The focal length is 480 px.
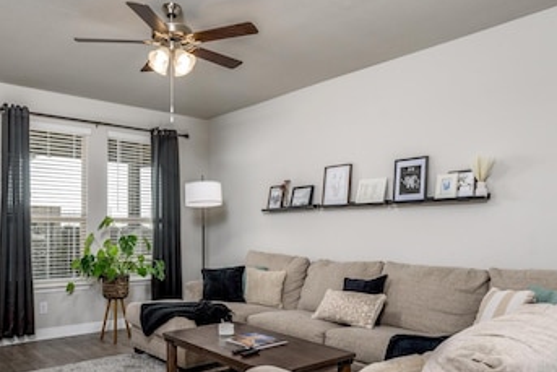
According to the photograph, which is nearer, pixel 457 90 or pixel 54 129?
pixel 457 90

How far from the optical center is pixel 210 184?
5.15 meters

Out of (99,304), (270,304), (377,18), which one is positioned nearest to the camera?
(377,18)

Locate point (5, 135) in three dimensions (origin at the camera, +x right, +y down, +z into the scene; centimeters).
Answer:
(-268, -49, 459)

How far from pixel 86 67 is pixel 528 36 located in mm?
3542

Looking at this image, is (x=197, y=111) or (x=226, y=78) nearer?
(x=226, y=78)

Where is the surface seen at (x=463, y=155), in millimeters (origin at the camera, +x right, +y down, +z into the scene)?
(1411, -224, 3824)

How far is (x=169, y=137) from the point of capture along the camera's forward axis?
5.83 m

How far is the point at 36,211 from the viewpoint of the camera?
4.87m

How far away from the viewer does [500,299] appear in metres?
2.95

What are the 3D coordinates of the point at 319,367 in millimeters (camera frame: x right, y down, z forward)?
(217, 994, 2558)

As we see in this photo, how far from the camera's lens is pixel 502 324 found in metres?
1.41

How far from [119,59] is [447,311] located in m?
3.30

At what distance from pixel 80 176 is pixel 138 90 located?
117 cm

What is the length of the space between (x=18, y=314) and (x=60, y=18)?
286 centimetres

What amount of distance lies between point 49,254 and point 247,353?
3.20 meters

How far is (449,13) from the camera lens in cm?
349

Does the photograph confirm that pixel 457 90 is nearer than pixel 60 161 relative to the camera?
Yes

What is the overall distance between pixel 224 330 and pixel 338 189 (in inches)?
79.4

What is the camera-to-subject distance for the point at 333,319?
3.62 m

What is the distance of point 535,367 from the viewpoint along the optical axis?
1.20 meters

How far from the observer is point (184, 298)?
509cm

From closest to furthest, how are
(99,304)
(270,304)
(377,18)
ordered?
1. (377,18)
2. (270,304)
3. (99,304)
